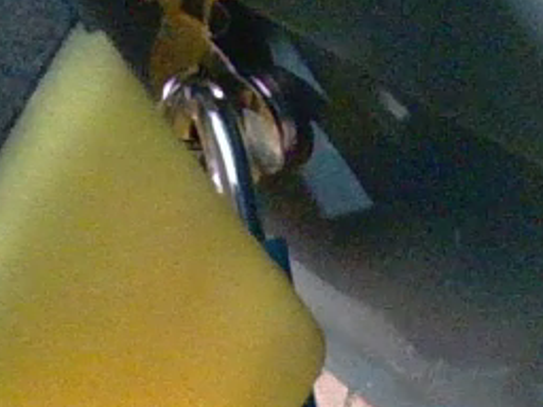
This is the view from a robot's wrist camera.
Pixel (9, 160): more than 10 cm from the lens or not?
no

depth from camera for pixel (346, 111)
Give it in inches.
~3.4 in

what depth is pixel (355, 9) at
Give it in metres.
~0.068 m

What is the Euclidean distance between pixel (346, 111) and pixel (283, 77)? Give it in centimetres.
~0.9 cm

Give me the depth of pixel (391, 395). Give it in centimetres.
~13.0 cm

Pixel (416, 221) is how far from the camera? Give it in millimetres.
~90 mm

